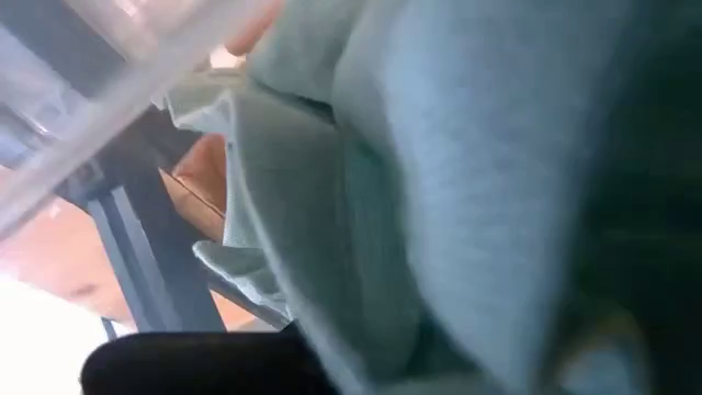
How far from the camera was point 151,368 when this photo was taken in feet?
0.116

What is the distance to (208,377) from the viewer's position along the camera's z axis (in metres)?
0.036
